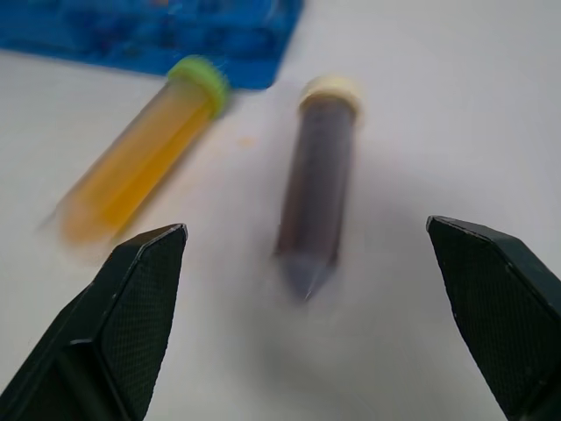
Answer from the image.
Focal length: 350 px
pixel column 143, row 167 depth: 170 mm
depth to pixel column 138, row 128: 183 mm
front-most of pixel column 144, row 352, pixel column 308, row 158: pixel column 144, row 352
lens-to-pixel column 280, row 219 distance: 160 mm
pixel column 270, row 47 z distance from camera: 213 mm
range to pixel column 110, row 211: 159 mm
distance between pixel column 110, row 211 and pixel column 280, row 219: 80 mm
